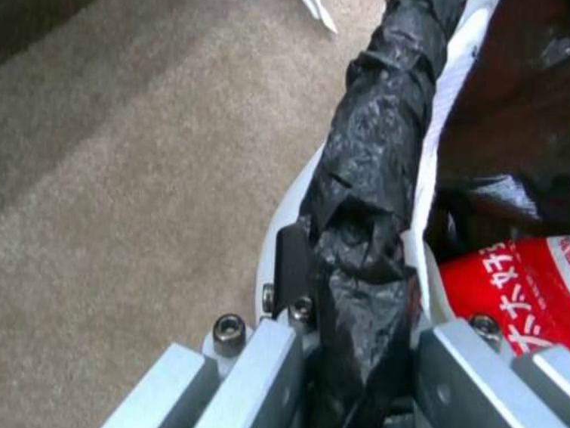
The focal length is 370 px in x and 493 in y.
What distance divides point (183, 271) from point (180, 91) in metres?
0.188

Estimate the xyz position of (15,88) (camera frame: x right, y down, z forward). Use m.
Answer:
(-0.318, -0.111, 0.441)

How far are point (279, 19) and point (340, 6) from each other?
0.114 m

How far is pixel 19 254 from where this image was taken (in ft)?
1.253

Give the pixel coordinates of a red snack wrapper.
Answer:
[568,303]

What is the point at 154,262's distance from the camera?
0.410 meters

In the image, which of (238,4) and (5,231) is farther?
(238,4)

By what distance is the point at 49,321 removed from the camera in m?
0.368

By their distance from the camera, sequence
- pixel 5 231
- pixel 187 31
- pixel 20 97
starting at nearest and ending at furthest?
pixel 5 231
pixel 20 97
pixel 187 31

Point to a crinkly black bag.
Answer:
[371, 145]

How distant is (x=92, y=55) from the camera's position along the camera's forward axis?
479mm

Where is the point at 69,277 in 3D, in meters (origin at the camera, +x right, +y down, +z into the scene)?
(-0.224, 0.050, 0.385)

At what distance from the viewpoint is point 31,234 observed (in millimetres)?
391

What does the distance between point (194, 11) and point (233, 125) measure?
0.156 metres

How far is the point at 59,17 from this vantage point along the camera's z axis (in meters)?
0.486

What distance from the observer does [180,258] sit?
0.418 meters

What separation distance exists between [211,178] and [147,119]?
0.098 meters

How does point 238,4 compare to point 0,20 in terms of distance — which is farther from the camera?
point 238,4

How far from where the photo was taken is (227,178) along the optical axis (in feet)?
1.526
